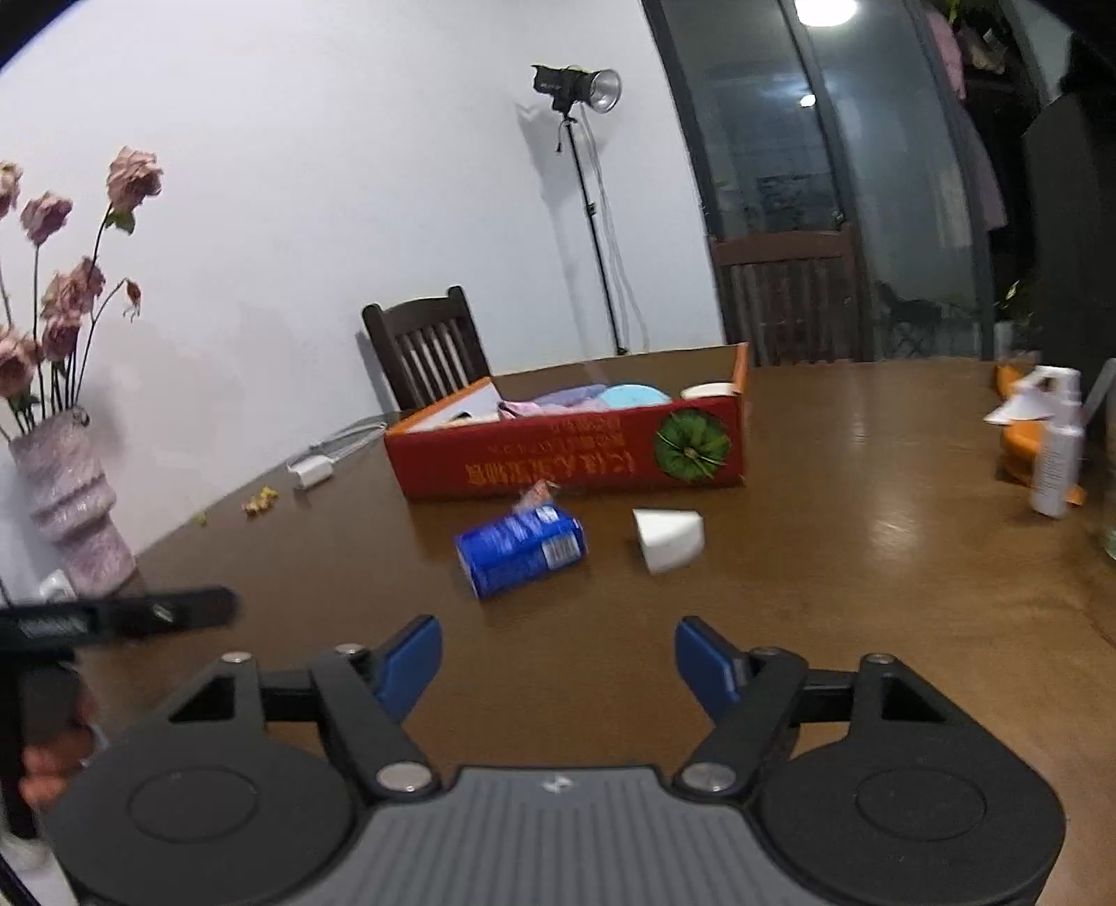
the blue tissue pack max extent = 8 cm
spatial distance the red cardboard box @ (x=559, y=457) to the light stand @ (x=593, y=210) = 162 cm
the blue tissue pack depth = 31 cm
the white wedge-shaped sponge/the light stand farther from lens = the light stand
